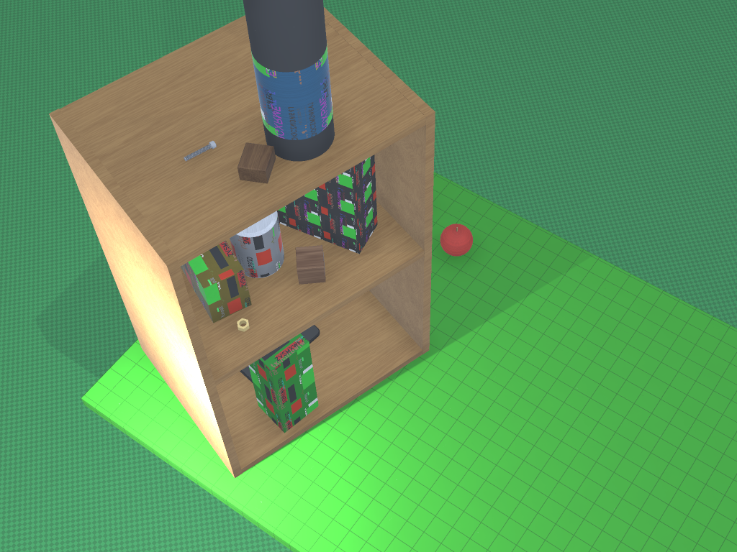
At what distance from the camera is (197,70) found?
147.0 cm

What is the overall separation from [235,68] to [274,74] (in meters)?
0.233

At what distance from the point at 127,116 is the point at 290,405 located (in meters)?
0.561

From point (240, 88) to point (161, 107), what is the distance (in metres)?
0.106

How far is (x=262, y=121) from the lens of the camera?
1413mm

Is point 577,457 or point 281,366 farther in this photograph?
point 577,457

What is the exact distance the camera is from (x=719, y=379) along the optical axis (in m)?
1.854

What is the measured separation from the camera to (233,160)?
54.21 inches

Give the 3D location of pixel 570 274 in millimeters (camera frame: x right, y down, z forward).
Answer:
(365, -3, 1986)

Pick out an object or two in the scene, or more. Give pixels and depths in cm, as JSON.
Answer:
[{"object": "box", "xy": [286, 383], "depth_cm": 169.6}, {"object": "cube", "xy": [310, 264], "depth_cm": 159.1}]

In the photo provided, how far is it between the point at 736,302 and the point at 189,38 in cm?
179.7

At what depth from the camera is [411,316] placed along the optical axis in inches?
72.76

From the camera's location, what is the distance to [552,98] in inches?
126.17

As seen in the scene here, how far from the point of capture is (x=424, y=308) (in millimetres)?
1782

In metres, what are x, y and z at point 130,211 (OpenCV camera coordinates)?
(-0.289, -0.078, 1.335)

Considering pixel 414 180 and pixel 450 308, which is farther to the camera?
pixel 450 308

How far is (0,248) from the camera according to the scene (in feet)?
9.708

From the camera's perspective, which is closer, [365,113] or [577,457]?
[365,113]
